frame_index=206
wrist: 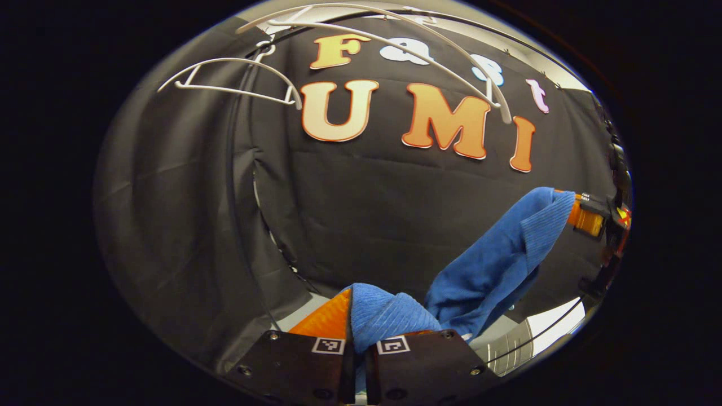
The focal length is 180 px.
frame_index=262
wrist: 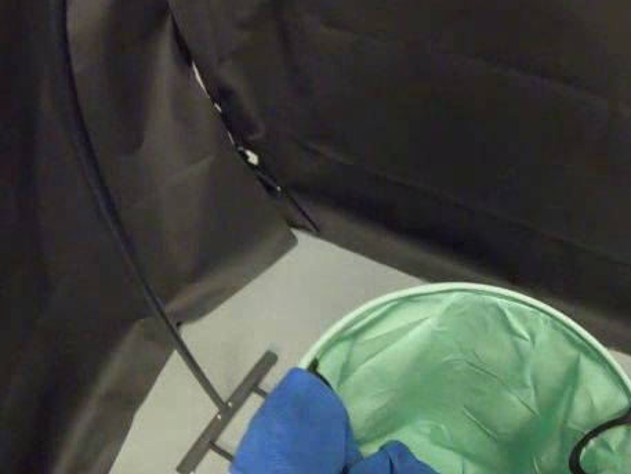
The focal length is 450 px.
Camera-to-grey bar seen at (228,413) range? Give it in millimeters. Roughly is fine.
775 millimetres
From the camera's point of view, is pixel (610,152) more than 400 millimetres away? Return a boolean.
true
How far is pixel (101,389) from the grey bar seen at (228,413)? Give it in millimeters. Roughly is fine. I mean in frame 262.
308 millimetres
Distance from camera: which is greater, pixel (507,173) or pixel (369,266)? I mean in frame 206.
pixel (369,266)
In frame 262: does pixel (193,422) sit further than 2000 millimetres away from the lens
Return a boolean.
false
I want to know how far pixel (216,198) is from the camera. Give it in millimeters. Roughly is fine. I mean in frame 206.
536 millimetres
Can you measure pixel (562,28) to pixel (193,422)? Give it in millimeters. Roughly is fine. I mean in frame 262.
964 millimetres
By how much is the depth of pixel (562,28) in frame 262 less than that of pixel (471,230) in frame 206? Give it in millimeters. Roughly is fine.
189 millimetres
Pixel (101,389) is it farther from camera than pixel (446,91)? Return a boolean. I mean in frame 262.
true
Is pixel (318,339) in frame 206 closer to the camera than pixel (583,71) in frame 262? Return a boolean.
true
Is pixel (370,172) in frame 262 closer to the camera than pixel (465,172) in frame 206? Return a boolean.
false
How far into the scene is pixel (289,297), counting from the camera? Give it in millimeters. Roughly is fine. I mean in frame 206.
896 millimetres
